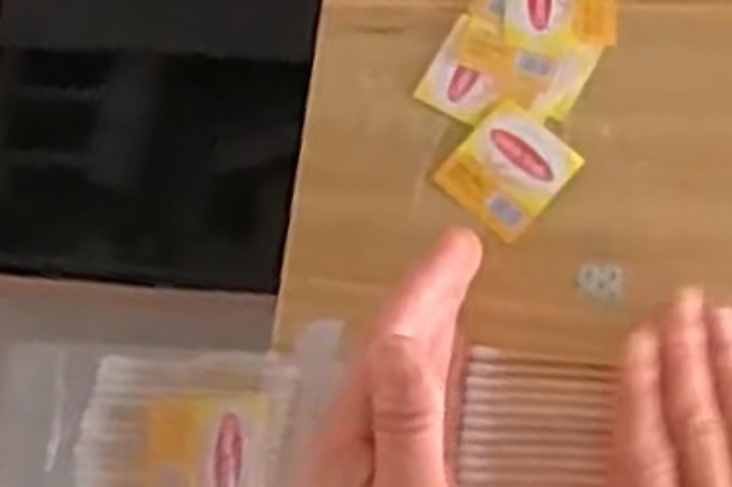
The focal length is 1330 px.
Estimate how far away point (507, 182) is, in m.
0.514
